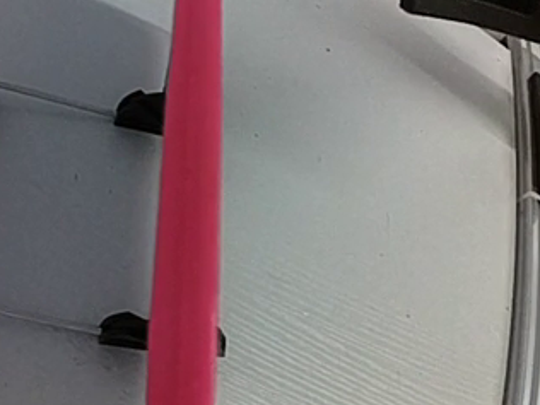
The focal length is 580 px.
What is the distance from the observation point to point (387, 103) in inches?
21.40

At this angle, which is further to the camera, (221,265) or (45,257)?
(221,265)

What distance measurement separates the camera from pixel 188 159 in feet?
0.21

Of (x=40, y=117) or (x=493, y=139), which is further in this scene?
(x=493, y=139)

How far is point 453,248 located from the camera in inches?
19.36

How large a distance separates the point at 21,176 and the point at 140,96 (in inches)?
4.05

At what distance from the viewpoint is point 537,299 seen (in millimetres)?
500

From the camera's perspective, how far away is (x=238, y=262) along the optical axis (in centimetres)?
39.0

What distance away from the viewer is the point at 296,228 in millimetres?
425

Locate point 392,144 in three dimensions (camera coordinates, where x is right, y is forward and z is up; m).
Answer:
(0.111, 0.518, 0.051)

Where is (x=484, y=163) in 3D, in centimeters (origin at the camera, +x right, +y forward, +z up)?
(22.1, 57.1, 3.6)

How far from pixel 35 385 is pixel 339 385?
0.20 metres

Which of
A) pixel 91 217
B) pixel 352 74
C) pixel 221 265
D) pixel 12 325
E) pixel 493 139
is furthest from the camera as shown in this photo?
pixel 493 139

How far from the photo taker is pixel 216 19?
7.5 centimetres

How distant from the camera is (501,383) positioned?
1.466 feet

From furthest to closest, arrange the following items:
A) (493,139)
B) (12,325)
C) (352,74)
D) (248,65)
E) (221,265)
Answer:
(493,139) > (352,74) > (248,65) > (221,265) > (12,325)

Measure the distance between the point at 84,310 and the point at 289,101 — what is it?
0.822 ft

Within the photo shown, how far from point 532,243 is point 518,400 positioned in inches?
6.40

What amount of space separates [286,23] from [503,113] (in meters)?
0.28

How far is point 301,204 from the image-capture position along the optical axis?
17.25 inches

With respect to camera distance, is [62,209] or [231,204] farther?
[231,204]

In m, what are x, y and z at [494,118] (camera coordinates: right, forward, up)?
(0.255, 0.621, 0.089)

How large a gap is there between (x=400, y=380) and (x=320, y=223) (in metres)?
0.13
